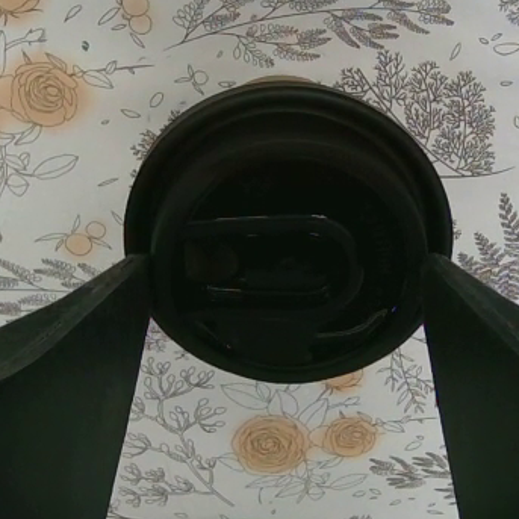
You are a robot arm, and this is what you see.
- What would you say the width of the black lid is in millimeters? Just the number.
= 78
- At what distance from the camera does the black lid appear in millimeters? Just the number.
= 153
